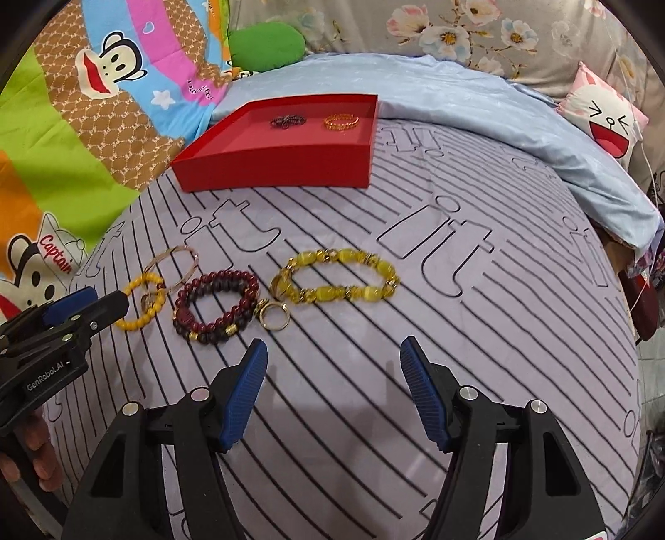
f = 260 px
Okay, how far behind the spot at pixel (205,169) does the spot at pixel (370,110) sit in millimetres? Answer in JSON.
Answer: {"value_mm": 118}
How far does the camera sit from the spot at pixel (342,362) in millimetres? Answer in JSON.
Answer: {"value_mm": 151}
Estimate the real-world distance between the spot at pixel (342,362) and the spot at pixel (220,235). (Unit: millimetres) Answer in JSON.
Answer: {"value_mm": 164}
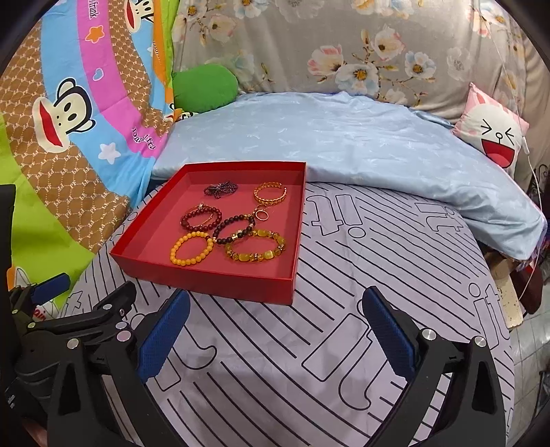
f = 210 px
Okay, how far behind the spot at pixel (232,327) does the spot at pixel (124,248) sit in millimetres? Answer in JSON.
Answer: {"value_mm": 44}
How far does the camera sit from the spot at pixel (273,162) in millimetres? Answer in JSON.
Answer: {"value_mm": 364}
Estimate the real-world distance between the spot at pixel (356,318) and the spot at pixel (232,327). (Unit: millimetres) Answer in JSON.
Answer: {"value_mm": 130}
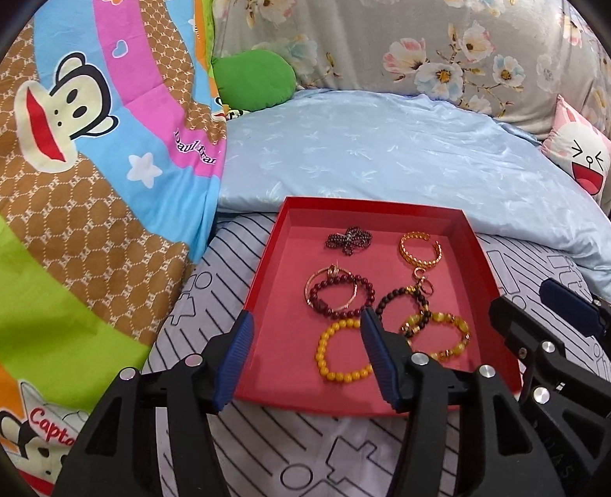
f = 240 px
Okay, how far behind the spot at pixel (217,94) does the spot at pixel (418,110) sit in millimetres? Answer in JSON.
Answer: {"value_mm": 105}
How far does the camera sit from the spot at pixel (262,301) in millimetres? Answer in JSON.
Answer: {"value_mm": 235}
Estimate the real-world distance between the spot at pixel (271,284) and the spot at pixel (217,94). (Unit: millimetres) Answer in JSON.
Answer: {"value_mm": 651}
